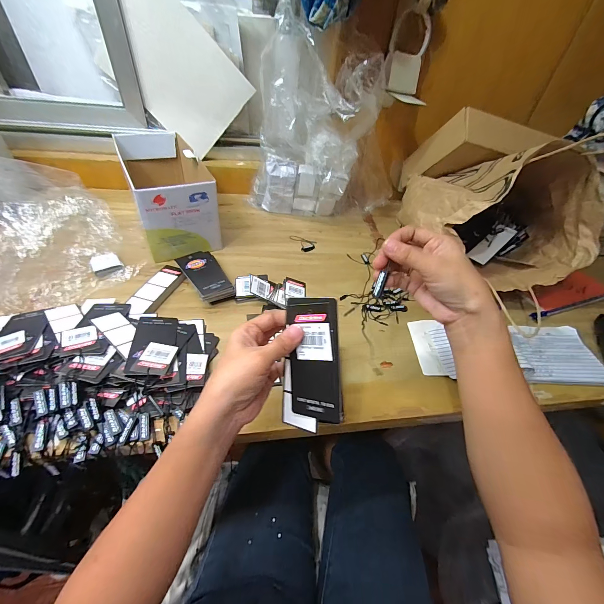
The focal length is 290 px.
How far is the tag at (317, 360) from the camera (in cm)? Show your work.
Endpoints: (317, 297), (317, 422)
Real size ≈ 11.1 cm
Size in the image = 422 - 297 = 125 px
Depth = focal length · real size / size in the image = 290 · 11.1 / 125 = 25.8 cm
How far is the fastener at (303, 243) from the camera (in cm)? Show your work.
Endpoints: (289, 237), (315, 246)
Real size ≈ 5.8 cm
Size in the image = √((315 - 289)² + (246 - 237)²) = 28 px
Depth = focal length · real size / size in the image = 290 · 5.8 / 28 = 60.1 cm
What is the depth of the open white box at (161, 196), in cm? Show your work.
Endpoints: (153, 131), (196, 253)
Real size ≈ 25.7 cm
Size in the image = √((196 - 153)² + (253 - 131)²) = 129 px
Depth = focal length · real size / size in the image = 290 · 25.7 / 129 = 57.8 cm
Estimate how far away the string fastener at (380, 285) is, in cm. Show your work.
Endpoints: (385, 268), (376, 298)
Real size ≈ 3.0 cm
Size in the image = √((385 - 376)² + (298 - 268)²) = 31 px
Depth = focal length · real size / size in the image = 290 · 3.0 / 31 = 28.1 cm
